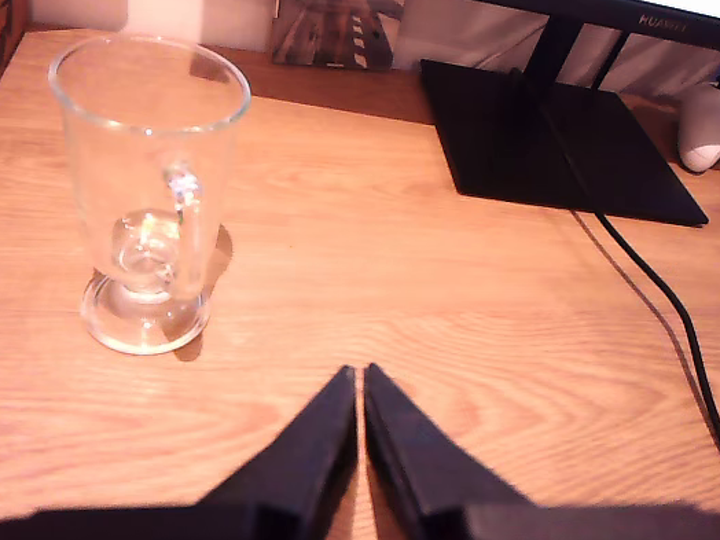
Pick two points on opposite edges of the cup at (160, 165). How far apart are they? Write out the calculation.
Physical span ≈ 12.5 cm
Endpoints: (143, 37), (185, 342)
Apparent span = √((185 − 143)² + (342 − 37)²) = 308 px
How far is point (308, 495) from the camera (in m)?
0.082
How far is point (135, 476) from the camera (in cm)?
22.1
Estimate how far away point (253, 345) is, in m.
0.275
